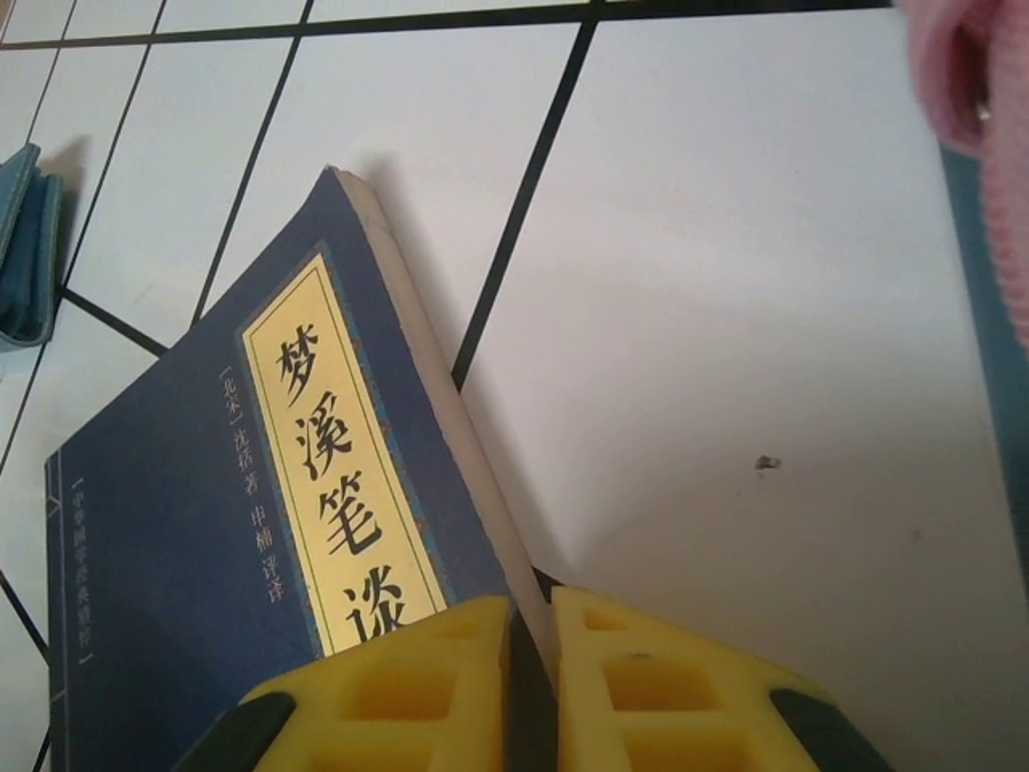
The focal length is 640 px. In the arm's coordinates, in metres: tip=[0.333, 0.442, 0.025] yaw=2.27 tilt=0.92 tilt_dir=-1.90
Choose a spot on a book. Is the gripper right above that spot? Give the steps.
Book: pixel (283, 497)
Going straight down, the gripper lands at: (528, 627)
Gap right in the picture ≈ -0.056 m
Gap up in the picture ≈ 0.024 m
Picture right, in the arm's axes = (cos(yaw), sin(yaw)) = (cos(2.27), sin(2.27)) = (-0.644, 0.765)
Picture up, in the arm's axes = (-sin(yaw), cos(yaw)) = (-0.765, -0.644)
Move = gap right * picture right + gap up * picture up = -0.056 * (-0.644, 0.765) + 0.024 * (-0.765, -0.644) = (0.018, -0.058) m
Target = tip + move = (0.333, 0.442) + (0.018, -0.058) = (0.351, 0.384) m
Length of the move = sqrt(0.018^2 + (-0.058)^2) = 0.061 m
Lined up (within 0.02 m)? 0.061 >= 0.02, so no
